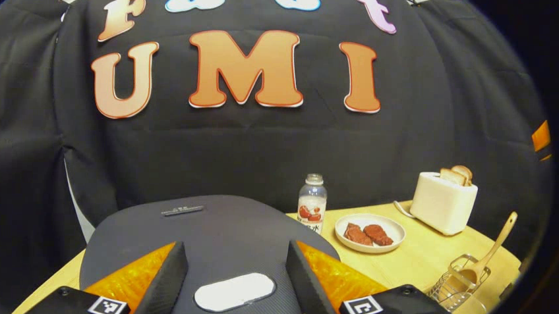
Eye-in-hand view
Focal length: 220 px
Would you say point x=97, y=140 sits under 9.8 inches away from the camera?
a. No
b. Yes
a
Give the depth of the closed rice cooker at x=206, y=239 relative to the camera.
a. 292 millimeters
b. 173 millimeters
b
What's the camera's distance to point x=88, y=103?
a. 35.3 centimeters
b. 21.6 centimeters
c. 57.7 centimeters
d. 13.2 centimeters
c
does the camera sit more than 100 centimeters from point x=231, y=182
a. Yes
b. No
b
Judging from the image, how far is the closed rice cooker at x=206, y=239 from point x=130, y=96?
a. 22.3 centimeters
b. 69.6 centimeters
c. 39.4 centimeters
b
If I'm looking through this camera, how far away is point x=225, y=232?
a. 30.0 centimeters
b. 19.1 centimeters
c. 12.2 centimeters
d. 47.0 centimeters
b
